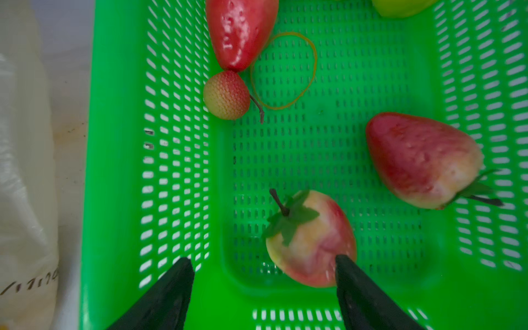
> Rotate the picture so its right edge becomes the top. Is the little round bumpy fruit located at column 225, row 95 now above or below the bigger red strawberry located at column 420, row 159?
below
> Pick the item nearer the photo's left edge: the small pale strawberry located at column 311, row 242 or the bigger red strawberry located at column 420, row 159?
the small pale strawberry
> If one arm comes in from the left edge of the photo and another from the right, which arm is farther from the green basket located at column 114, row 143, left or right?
right
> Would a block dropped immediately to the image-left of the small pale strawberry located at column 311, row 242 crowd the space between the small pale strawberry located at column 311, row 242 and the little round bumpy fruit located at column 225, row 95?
yes
